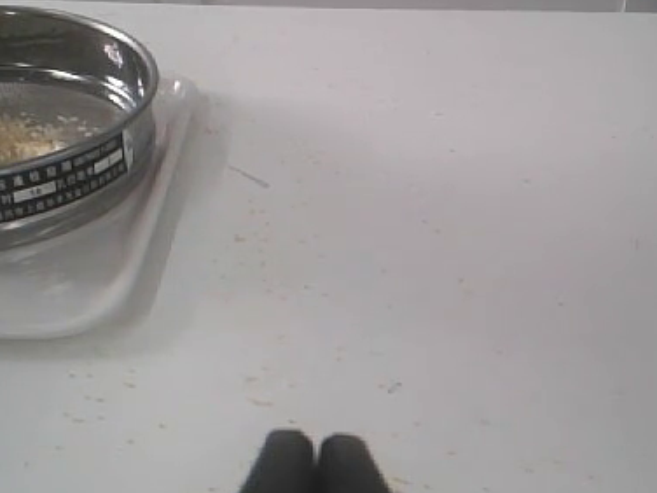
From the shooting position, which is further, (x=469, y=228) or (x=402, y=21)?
(x=402, y=21)

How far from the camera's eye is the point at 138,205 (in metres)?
0.465

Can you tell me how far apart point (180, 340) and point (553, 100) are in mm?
314

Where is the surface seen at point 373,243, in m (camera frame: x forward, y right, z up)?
(0.439, 0.023, 0.001)

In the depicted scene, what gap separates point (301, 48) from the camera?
0.640m

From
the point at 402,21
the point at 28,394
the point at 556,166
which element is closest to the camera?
the point at 28,394

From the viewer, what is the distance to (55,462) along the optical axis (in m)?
0.325

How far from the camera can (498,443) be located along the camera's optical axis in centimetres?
33.1

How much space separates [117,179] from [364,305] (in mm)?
151

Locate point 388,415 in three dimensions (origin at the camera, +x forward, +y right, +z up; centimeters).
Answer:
(34.3, 2.4, -6.7)

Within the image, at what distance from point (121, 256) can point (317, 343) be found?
0.384ft

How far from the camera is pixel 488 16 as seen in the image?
2.252ft

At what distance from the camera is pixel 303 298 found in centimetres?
40.3

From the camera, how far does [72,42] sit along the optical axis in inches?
21.33

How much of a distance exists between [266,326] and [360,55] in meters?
0.304

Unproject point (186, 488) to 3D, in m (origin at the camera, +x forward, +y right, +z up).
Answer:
(0.314, -0.052, -0.089)

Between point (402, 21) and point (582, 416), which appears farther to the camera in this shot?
point (402, 21)

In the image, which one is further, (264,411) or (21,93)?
(21,93)

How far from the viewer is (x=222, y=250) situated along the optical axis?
17.12 inches

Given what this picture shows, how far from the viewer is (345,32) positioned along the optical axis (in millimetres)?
664

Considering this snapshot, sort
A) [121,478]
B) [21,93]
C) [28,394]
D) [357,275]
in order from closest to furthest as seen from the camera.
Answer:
[121,478] < [28,394] < [357,275] < [21,93]

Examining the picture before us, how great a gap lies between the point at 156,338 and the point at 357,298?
0.094 m

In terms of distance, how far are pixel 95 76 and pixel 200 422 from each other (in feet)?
0.934
